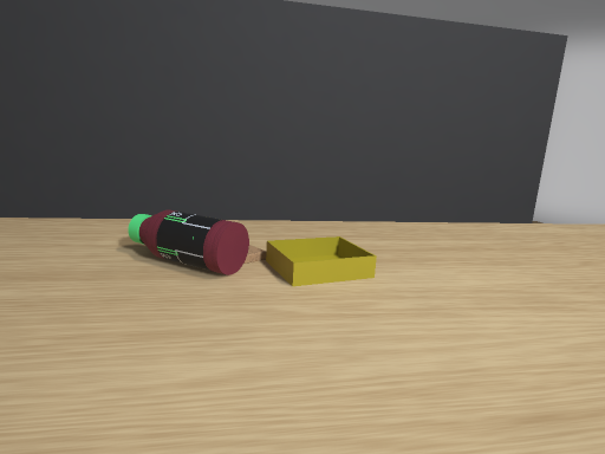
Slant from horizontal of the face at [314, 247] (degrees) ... 90
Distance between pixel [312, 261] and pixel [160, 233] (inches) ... 5.6
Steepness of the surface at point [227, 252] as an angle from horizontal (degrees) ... 90
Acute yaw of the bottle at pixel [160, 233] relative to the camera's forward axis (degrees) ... 63
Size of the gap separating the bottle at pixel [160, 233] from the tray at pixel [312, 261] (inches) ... 0.9
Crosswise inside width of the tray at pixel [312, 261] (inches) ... 2.7
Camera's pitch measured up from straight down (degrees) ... 77
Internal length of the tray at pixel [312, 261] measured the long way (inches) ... 3.2
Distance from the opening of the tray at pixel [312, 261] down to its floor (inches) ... 0.8
